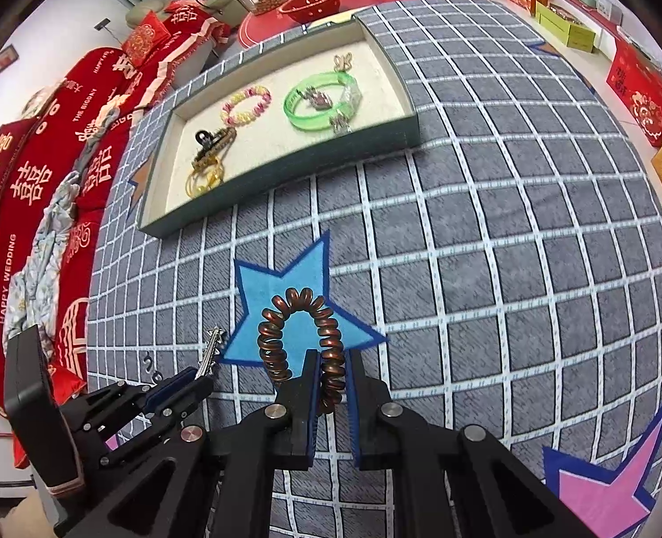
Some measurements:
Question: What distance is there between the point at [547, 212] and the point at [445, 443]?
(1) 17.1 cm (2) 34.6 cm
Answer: (1)

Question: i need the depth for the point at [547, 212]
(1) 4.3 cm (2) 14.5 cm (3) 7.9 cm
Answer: (2)

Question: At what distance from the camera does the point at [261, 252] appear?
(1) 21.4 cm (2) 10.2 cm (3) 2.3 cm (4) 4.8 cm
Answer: (1)

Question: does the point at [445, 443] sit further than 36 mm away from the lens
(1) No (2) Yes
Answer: (2)

